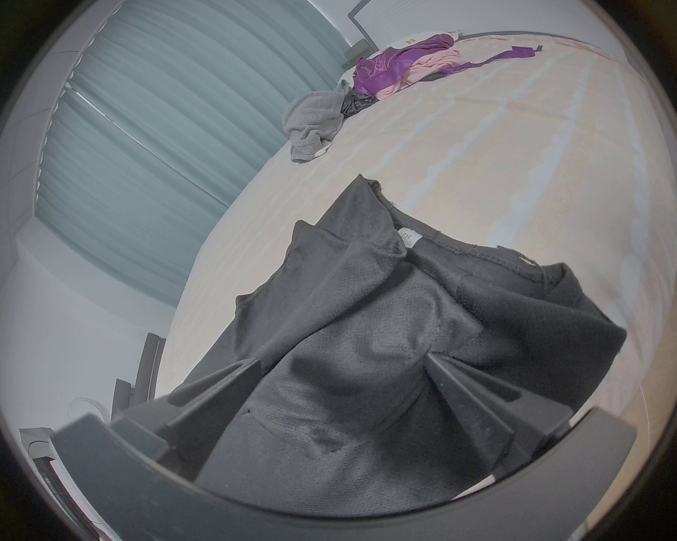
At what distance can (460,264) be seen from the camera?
0.276ft

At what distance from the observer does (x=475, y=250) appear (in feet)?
0.275

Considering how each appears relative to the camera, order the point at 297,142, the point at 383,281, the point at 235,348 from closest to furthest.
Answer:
the point at 383,281, the point at 235,348, the point at 297,142

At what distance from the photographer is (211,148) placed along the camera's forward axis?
1.062 m

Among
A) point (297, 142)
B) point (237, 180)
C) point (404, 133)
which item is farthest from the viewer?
point (237, 180)

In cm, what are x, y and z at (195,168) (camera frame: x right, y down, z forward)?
(-113.1, -81.0, 111.0)

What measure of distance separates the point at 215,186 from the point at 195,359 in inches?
57.92

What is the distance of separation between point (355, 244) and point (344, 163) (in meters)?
0.191

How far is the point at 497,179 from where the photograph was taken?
0.092 metres

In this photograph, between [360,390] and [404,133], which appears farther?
[404,133]

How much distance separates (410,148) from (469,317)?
0.609ft

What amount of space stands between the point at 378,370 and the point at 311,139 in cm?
39.4

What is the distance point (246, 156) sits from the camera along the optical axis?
1197mm

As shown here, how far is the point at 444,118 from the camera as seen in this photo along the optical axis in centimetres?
15.6

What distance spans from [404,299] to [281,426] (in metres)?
0.104

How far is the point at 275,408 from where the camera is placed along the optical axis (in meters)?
0.094

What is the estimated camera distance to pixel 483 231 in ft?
0.287

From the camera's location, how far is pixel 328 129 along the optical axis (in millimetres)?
358

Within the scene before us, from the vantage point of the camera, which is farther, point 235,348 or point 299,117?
point 299,117

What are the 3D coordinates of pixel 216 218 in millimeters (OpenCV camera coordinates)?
(-1076, -459, 1411)

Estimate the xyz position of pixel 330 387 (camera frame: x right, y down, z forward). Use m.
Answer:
(-0.004, 0.060, 0.084)

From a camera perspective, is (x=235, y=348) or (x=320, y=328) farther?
(x=235, y=348)

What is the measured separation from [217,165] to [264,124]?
0.484m
